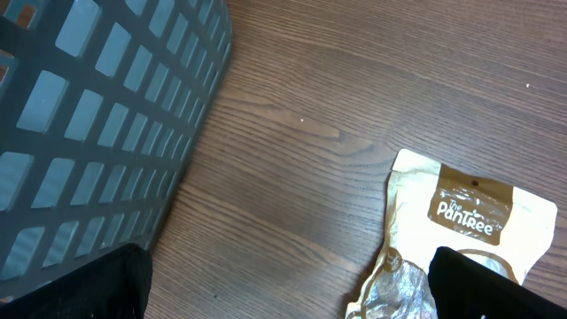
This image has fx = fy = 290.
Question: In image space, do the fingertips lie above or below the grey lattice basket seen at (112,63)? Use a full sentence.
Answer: The fingertips appear below the grey lattice basket seen at (112,63) in the camera image.

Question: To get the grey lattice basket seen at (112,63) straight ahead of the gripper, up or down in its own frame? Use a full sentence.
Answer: In the gripper's own frame, the vertical direction toward the grey lattice basket seen at (112,63) is up.

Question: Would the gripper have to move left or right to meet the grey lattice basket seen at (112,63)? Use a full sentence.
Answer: From the hand's current position, the grey lattice basket is to the left.

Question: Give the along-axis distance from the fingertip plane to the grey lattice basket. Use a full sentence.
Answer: Ignoring sideways offset, the grey lattice basket is ahead of the fingertips along the tool axis by 8.6 centimeters.

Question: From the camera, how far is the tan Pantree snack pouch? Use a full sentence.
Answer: The depth at the tan Pantree snack pouch is 27.4 centimeters.

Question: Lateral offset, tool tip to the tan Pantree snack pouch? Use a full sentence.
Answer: The left-right offset of the tan Pantree snack pouch with respect to the end effector is 16.6 centimeters to the right.

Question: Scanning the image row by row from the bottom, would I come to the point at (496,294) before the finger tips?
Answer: Yes.

